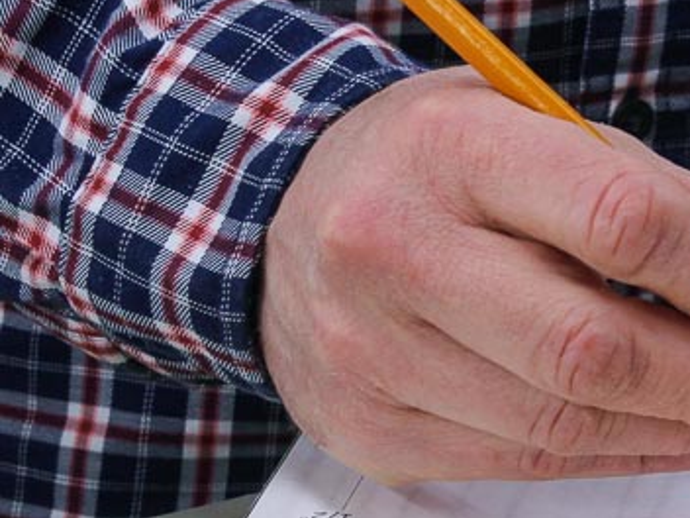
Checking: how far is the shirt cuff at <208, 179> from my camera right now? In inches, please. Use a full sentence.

The shirt cuff at <208, 179> has a depth from the camera of 24.6 in.

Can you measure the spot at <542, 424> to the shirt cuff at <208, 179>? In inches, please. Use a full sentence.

As the crow flies, the spot at <542, 424> to the shirt cuff at <208, 179> is 3.6 in.

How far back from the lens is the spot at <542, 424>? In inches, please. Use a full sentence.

The distance between the lens and the spot at <542, 424> is 23.1 in.

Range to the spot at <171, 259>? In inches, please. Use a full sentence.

Looking through the camera, the spot at <171, 259> is about 24.6 in away.

